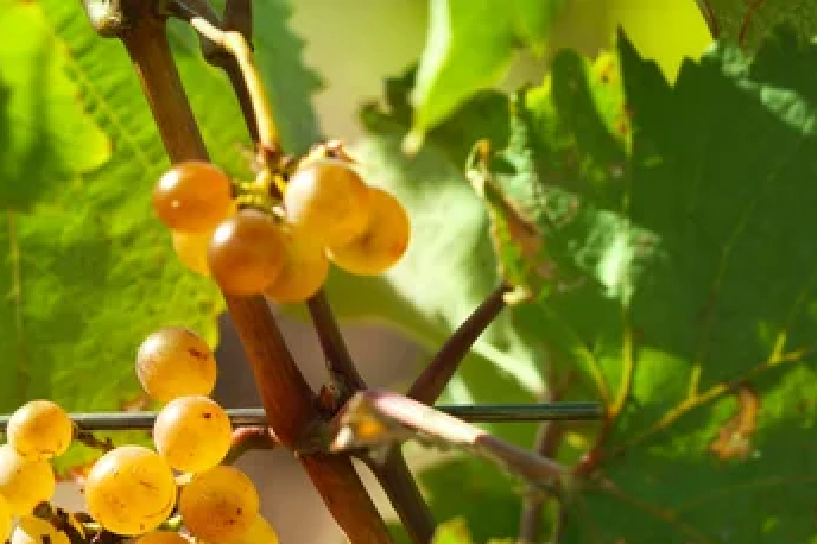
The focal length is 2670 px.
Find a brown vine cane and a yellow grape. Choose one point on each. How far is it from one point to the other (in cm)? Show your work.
Brown vine cane: pixel (276, 352), depth ≈ 42.8 cm
Yellow grape: pixel (131, 490), depth ≈ 42.7 cm
Gap in the image plane ≈ 3.2 cm
Depth gap = 42.8 - 42.7 = 0.1 cm
Distance = sqrt(gap in the image plane^2 + depth gap^2) = sqrt(3.2^2 + 0.1^2) = 3.2 cm
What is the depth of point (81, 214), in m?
0.530
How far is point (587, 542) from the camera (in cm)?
40.5
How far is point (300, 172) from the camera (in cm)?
39.8
